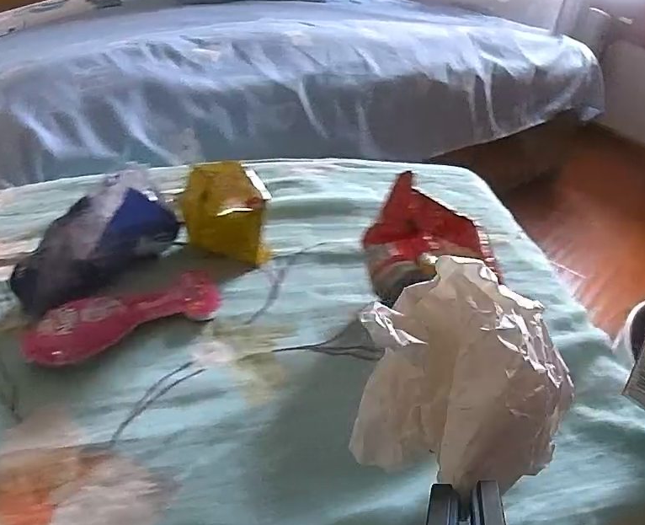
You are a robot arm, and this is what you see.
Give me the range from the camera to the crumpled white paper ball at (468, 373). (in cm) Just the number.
12.1
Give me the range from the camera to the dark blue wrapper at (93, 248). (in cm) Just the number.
26.0
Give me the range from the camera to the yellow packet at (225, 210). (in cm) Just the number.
27.2
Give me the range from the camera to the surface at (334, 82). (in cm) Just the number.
68.5
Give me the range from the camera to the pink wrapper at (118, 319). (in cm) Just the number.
23.6
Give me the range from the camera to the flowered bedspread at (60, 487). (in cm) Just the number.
17.1
